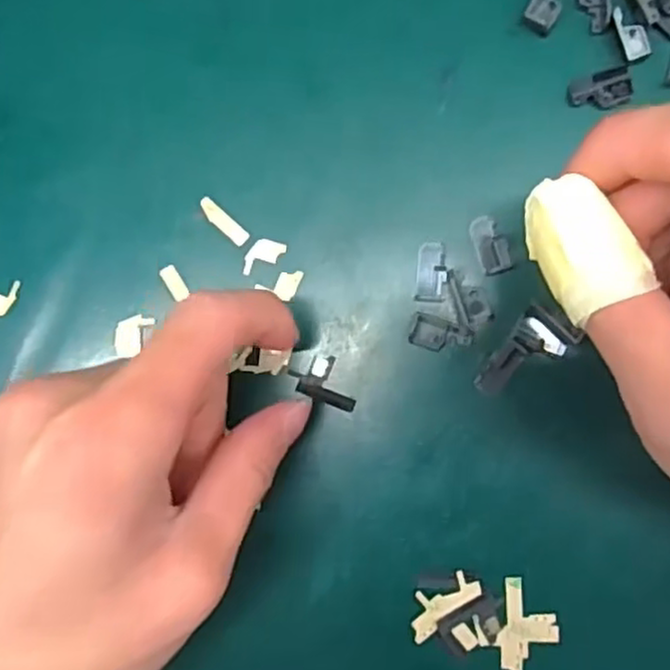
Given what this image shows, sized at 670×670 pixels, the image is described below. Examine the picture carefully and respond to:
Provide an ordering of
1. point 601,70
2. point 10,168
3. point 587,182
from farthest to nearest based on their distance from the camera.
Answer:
point 10,168 → point 601,70 → point 587,182

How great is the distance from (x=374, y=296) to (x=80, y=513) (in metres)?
0.125

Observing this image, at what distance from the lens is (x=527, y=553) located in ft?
0.822

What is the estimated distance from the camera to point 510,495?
0.822 feet

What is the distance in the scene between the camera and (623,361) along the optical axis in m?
0.161

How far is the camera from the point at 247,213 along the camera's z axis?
0.264 m

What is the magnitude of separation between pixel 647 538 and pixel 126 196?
225 mm

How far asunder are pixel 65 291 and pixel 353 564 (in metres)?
0.144

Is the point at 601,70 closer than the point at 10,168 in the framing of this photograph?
Yes

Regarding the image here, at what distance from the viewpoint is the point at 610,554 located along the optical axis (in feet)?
0.810

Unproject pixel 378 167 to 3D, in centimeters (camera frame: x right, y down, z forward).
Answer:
(1.8, -6.3, 25.9)

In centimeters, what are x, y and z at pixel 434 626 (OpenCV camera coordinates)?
(3.7, 10.1, 25.3)

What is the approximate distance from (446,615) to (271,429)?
94 mm

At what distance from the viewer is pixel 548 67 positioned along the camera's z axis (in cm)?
25.0

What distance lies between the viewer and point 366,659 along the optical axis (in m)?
0.257

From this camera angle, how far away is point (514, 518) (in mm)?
251

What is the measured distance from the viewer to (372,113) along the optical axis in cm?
25.8

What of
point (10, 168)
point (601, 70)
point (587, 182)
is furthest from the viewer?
point (10, 168)

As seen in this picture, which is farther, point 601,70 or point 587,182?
point 601,70

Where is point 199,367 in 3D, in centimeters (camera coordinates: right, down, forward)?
(-3.3, 0.8, 18.7)

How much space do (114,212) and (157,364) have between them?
109 millimetres

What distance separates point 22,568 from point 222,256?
0.126 m
